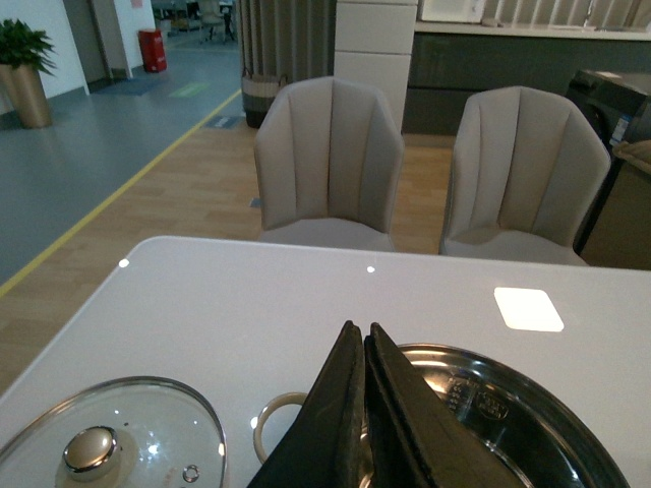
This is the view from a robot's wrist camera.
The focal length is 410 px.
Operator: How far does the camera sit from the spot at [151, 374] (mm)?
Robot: 534
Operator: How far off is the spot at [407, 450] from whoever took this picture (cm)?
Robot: 6.5
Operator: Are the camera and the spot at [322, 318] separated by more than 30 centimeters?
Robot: Yes
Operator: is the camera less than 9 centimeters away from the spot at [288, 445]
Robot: Yes
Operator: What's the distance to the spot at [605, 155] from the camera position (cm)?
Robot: 115.7
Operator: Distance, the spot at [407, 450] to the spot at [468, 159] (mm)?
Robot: 1256
